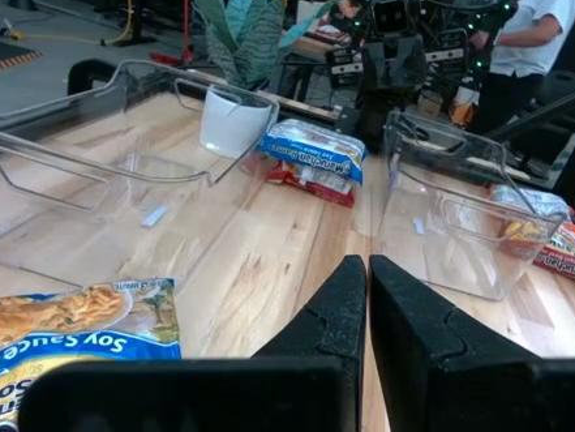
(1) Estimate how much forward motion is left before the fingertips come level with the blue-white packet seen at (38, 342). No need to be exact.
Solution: 0.08 m
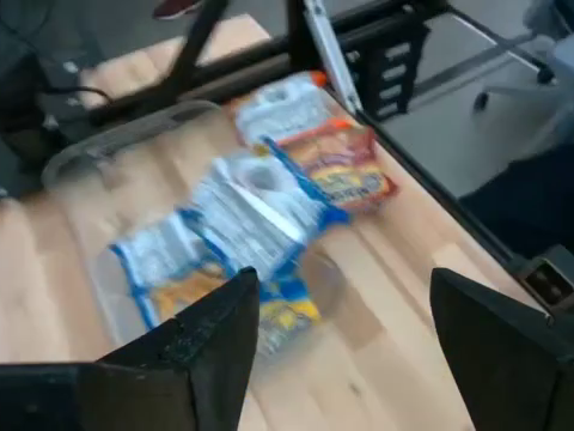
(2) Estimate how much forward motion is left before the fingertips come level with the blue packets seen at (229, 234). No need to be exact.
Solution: 0.21 m
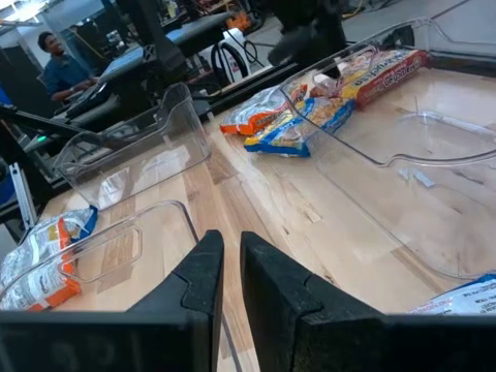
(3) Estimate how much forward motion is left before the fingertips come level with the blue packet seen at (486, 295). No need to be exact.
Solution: 0.02 m
